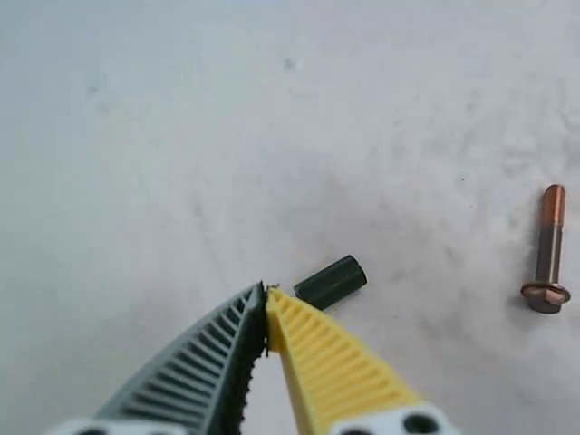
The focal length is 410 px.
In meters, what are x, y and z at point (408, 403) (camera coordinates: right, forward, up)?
(0.023, 0.082, -0.037)

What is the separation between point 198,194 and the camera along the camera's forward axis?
0.828ft

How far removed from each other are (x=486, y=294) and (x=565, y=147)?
4.55 inches

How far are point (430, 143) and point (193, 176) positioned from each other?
0.152 meters

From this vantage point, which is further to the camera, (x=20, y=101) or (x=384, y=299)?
(x=20, y=101)

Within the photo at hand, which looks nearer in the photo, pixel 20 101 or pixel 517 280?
pixel 517 280

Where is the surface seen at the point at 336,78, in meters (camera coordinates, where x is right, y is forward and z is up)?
(0.032, 0.293, 0.100)

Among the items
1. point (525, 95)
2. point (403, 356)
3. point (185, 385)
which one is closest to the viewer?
point (185, 385)

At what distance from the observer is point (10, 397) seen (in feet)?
0.666

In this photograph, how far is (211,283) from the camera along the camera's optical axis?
0.225m

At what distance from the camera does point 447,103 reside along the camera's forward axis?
276 mm

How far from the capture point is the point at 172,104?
11.37 inches

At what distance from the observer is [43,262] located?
23.6cm

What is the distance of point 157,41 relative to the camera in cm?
32.2

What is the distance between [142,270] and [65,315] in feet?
0.148

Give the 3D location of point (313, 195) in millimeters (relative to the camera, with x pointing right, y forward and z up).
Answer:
(13, 248, 14)

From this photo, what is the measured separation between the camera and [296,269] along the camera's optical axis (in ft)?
0.743

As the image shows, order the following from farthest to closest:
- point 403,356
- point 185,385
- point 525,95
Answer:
point 525,95 → point 403,356 → point 185,385

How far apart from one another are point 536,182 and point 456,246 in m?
0.067

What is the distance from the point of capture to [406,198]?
0.243 metres

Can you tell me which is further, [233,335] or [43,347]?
[43,347]

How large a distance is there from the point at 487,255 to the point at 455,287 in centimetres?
2.7

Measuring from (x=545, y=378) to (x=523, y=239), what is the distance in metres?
0.073
